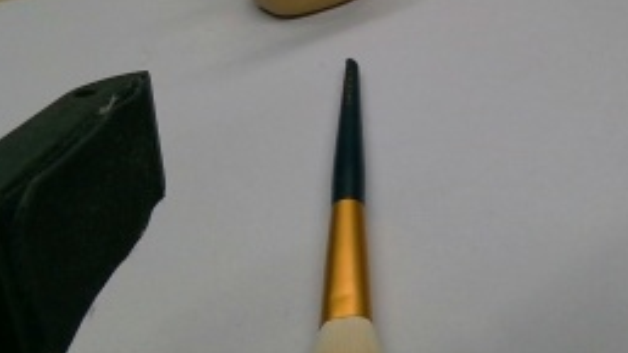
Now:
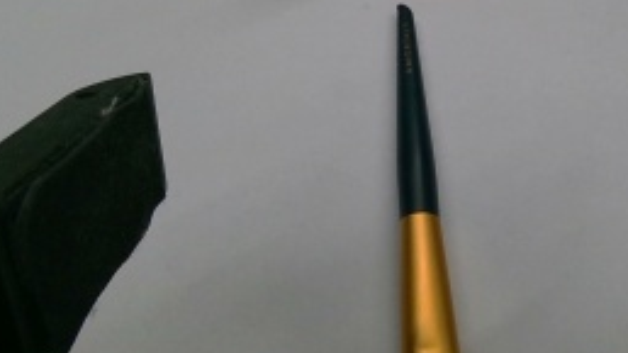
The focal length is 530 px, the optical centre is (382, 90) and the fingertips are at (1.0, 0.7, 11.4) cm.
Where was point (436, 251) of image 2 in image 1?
[359, 228]
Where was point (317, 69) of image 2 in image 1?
[276, 109]
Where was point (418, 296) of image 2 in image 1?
[339, 258]
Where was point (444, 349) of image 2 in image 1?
[357, 295]
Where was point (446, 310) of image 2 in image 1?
[363, 267]
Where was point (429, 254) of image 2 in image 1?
[353, 230]
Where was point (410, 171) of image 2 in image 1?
[342, 168]
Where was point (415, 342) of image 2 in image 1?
[332, 291]
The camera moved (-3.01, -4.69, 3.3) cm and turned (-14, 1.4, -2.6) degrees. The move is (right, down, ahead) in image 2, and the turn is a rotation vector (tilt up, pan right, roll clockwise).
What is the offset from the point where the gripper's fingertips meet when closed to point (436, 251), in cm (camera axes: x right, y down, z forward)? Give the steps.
In image 1: (359, 228)
Lens distortion: small
With the camera's turn undone = (359, 228) rotated by (14, -1.4, 2.6) degrees = (344, 94)
Disparity in y = 94 - 251 = -157 px
Pixels from centre = 94 - 90 = 4 px
Depth = (focal length · move down - pixels from centre · move ahead) / disparity = (530 · (-4.69) - 4 · 3.3) / (-157) = (-2485.7 - 13.2) / (-157) = -2498.9 / (-157) = 15.9 cm
Right of the camera = (x - centre x) · depth / focal length = (436 - 382) · 15.9 / 530 = 1.6 cm
Down from the camera = (y - centre y) · depth / focal length = (251 - 90) · 15.9 / 530 = 4.8 cm
Offset = (right, down, depth) - fingertips = (1.6, 4.8, 15.9) - (1.0, 0.7, 11.4) = (0.6, 4.1, 4.5) cm
If I closed now, would that point be between the fingertips? no
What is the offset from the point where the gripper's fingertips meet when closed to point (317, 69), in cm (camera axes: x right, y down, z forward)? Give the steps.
In image 1: (276, 109)
Lens distortion: small
With the camera's turn undone = (276, 109) rotated by (14, -1.4, 2.6) degrees = (262, -28)
Disparity in y = -28 - 69 = -97 px
Pixels from centre = -28 - 90 = -118 px
Depth = (focal length · move down - pixels from centre · move ahead) / disparity = (530 · (-4.69) - (-118) · 3.3) / (-97) = (-2485.7 - (-389.4)) / (-97) = -2096.3 / (-97) = 21.6 cm
Right of the camera = (x - centre x) · depth / focal length = (317 - 382) · 21.6 / 530 = -2.6 cm
Down from the camera = (y - centre y) · depth / focal length = (69 - 90) · 21.6 / 530 = -0.9 cm
Offset = (right, down, depth) - fingertips = (-2.6, -0.9, 21.6) - (1.0, 0.7, 11.4) = (-3.6, -1.6, 10.2) cm
If I closed now, would that point be between the fingertips? no
